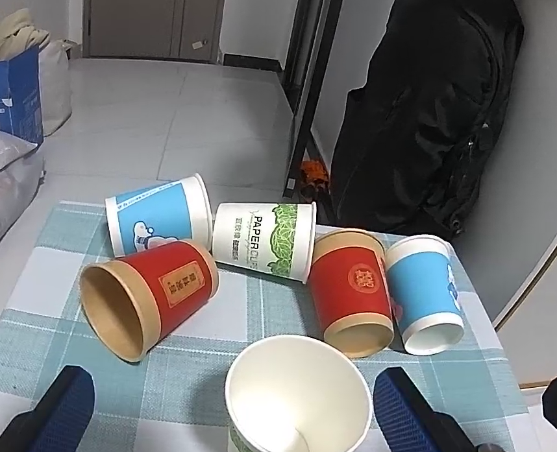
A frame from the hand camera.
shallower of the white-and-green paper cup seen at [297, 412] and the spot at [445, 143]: the white-and-green paper cup seen at [297, 412]
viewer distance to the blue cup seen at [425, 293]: 30.9 cm
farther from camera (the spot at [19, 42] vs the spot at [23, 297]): the spot at [19, 42]
